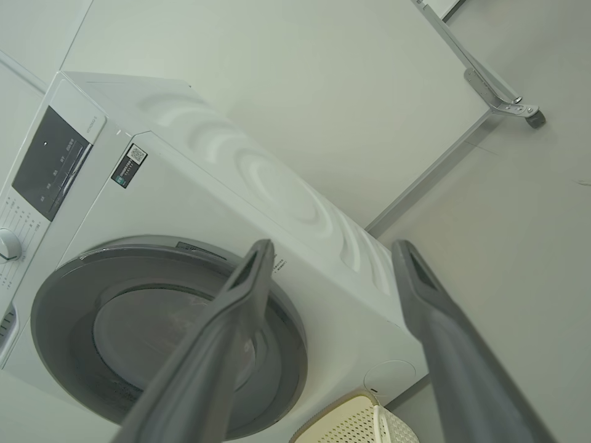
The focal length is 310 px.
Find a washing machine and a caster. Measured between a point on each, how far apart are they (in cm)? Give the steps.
Washing machine: pixel (144, 194), depth ≈ 42.3 cm
Caster: pixel (535, 120), depth ≈ 85.9 cm
Difference in the image plane ≈ 90.4 cm
Depth difference = 85.9 - 42.3 = 43.6 cm
Distance = √(difference in the image plane² + depth difference²) = √(90.4² + 43.6²) = 100.4 cm
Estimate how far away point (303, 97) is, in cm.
91.2
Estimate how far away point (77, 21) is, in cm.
79.7
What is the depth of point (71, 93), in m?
0.38
